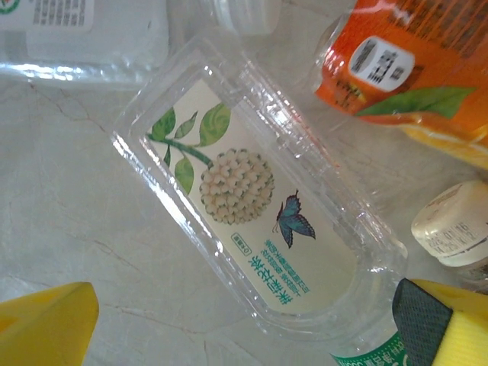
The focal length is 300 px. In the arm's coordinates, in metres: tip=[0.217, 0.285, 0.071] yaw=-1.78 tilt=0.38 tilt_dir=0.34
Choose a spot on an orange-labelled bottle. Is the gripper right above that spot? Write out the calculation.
Orange-labelled bottle: pixel (412, 69)
Where the gripper would land: (269, 237)
Offset right in the image ≈ 0.043 m
Offset up in the image ≈ 0.065 m
Image right, in the arm's axes = (cos(yaw), sin(yaw)) = (cos(-1.78), sin(-1.78)) = (-0.208, -0.978)
Image up, in the arm's axes = (-sin(yaw), cos(yaw)) = (0.978, -0.208)
Move = offset right × image right + offset up × image up = 0.043 × (-0.208, -0.978) + 0.065 × (0.978, -0.208) = (0.055, -0.056) m
Target = tip + move = (0.217, 0.285) + (0.055, -0.056) = (0.272, 0.229) m
Length of the move = √(0.055² + (-0.056)²) = 0.078 m
Lined up (within 0.02 m)? 0.078 ≥ 0.02, so no
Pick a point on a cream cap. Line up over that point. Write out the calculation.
Cream cap: pixel (454, 226)
Where the gripper would land: (269, 237)
Offset right in the image ≈ 0.070 m
Offset up in the image ≈ 0.017 m
Image right, in the arm's axes = (cos(yaw), sin(yaw)) = (cos(-1.78), sin(-1.78)) = (-0.208, -0.978)
Image up, in the arm's axes = (-sin(yaw), cos(yaw)) = (0.978, -0.208)
Move = offset right × image right + offset up × image up = 0.070 × (-0.208, -0.978) + 0.017 × (0.978, -0.208) = (0.002, -0.072) m
Target = tip + move = (0.217, 0.285) + (0.002, -0.072) = (0.219, 0.213) m
Length of the move = √(0.002² + (-0.072)²) = 0.072 m
Lined up before the move (within 0.02 m)? 0.072 ≥ 0.02, so no
